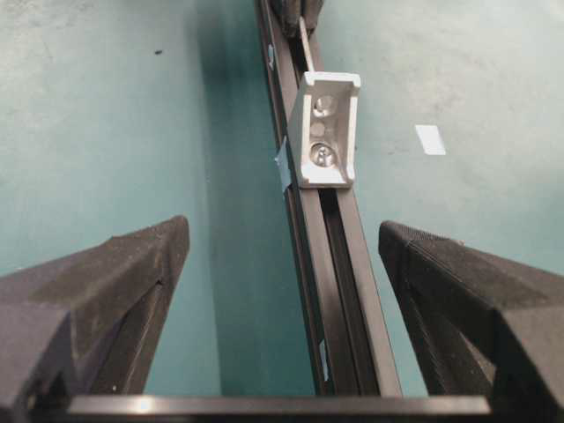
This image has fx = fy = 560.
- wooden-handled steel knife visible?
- nope
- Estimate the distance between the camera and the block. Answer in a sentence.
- The block is at a depth of 7.7 in.
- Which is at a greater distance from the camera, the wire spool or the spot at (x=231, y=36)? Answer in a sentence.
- I don't see a wire spool.
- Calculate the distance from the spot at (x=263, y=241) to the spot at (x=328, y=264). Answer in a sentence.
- The distance from the spot at (x=263, y=241) to the spot at (x=328, y=264) is 1.9 in.
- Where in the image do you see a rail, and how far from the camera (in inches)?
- (x=339, y=292), 6.8 in
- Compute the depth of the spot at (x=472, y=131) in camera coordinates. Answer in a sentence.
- Seen from the camera, the spot at (x=472, y=131) lies at a depth of 10.5 in.
